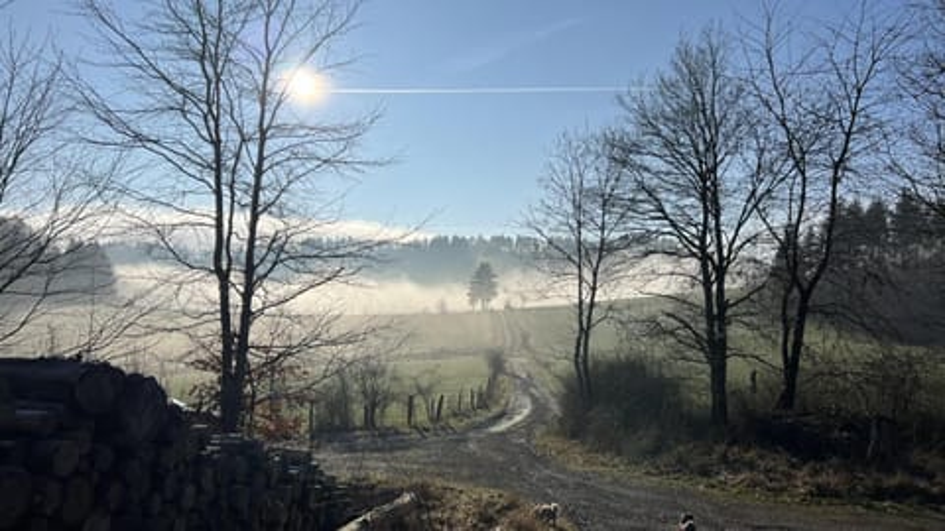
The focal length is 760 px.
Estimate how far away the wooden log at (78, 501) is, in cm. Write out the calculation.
Opposite edges: (81, 477), (72, 525)
Actual span ~ 34.6 cm
Apparent span = sqrt((81 - 72)**2 + (525 - 477)**2) = 49 px
Distance from the camera = focal length * actual span / apparent span = 760 * 34.6 / 49 = 536.7 cm
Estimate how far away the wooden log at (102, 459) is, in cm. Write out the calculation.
Opposite edges: (102, 444), (102, 472)
Actual span ~ 20.7 cm
Apparent span = 472 - 444 = 28 px
Distance from the camera = focal length * actual span / apparent span = 760 * 20.7 / 28 = 561.9 cm
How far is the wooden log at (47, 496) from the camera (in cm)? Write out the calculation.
Opposite edges: (47, 477), (47, 516)
Actual span ~ 26.1 cm
Apparent span = 516 - 477 = 39 px
Distance from the camera = focal length * actual span / apparent span = 760 * 26.1 / 39 = 508.6 cm
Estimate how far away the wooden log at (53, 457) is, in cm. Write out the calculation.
Opposite edges: (30, 457), (81, 457)
Actual span ~ 34.9 cm
Apparent span = 81 - 30 = 51 px
Distance from the camera = focal length * actual span / apparent span = 760 * 34.9 / 51 = 520.1 cm
